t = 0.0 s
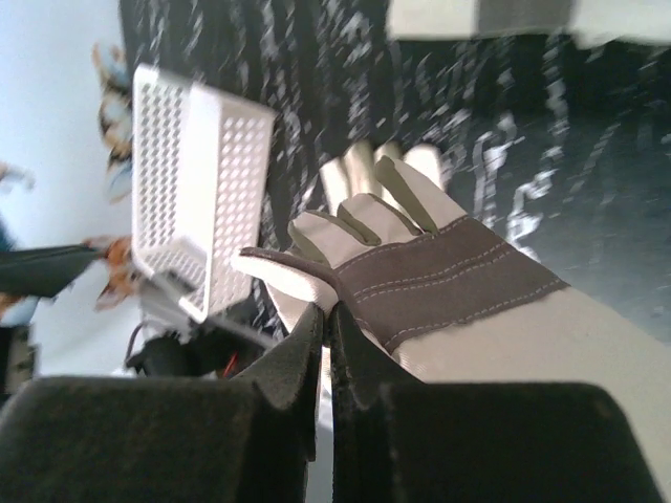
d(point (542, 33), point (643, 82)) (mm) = 78
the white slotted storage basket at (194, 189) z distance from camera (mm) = 657
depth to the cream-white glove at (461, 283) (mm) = 196
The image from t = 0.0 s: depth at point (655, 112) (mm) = 270
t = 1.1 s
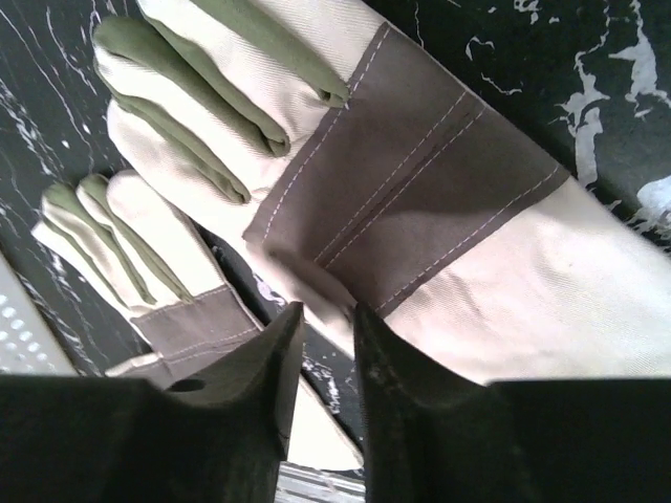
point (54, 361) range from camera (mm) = 415
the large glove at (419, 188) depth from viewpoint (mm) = 151
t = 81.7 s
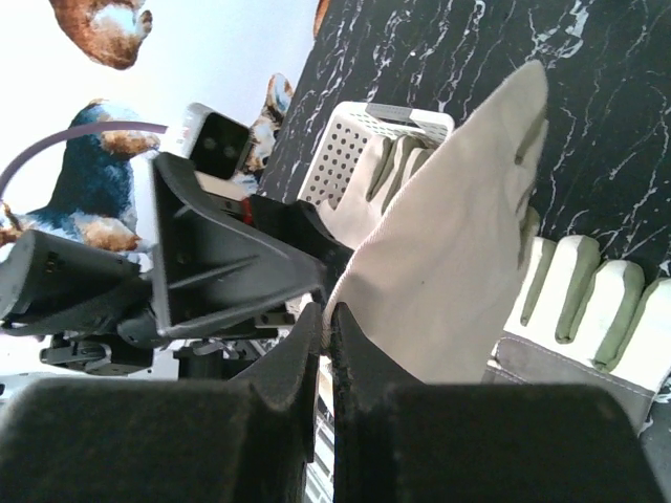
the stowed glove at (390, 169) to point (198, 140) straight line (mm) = 261
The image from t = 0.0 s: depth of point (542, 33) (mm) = 303
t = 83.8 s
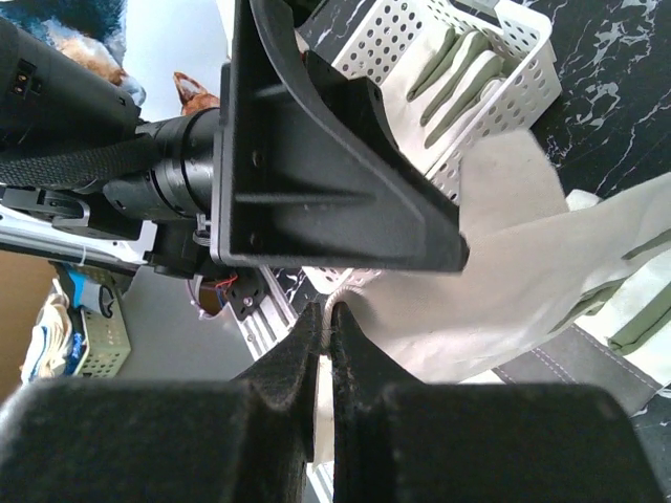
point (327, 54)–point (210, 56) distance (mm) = 248
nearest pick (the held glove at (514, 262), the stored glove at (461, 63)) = held glove
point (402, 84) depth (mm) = 425
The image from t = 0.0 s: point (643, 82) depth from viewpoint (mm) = 272
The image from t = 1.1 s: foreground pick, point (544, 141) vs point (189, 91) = point (544, 141)
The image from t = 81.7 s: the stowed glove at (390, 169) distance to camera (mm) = 481
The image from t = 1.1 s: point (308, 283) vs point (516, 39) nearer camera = point (516, 39)
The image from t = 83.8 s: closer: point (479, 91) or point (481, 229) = point (481, 229)
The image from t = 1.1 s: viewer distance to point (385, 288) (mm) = 181
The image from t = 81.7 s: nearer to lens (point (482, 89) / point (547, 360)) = point (547, 360)
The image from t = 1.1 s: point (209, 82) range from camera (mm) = 158
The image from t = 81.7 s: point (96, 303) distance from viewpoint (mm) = 259
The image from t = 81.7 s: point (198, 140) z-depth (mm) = 271
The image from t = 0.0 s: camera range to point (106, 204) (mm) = 810
